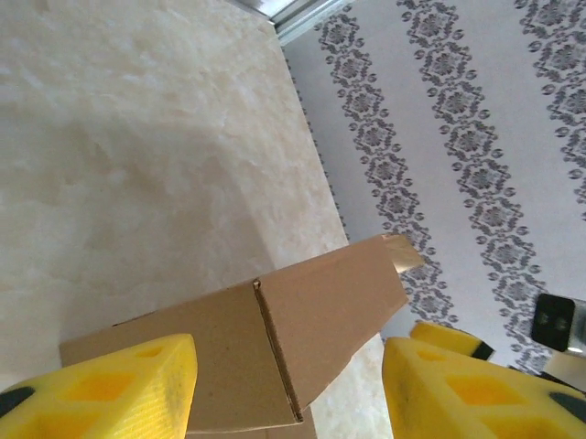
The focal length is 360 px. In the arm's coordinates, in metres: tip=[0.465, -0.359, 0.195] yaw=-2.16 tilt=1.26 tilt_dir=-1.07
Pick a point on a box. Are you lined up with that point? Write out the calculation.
Box: at (277, 334)
Going straight down, the gripper lands at: (3, 393)
Gap right in the image ≈ 0.023 m
Gap up in the image ≈ 0.013 m
Image right, in the arm's axes = (cos(yaw), sin(yaw)) = (cos(-2.16), sin(-2.16)) = (-0.556, -0.831)
Image up, in the arm's axes = (-sin(yaw), cos(yaw)) = (0.831, -0.556)
Move = gap right * image right + gap up * image up = 0.023 * (-0.556, -0.831) + 0.013 * (0.831, -0.556) = (-0.002, -0.026) m
Target = tip + move = (0.465, -0.359) + (-0.002, -0.026) = (0.463, -0.385) m
Length of the move = sqrt((-0.002)^2 + (-0.026)^2) = 0.026 m
Lined up (within 0.02 m)? 0.026 >= 0.02, so no
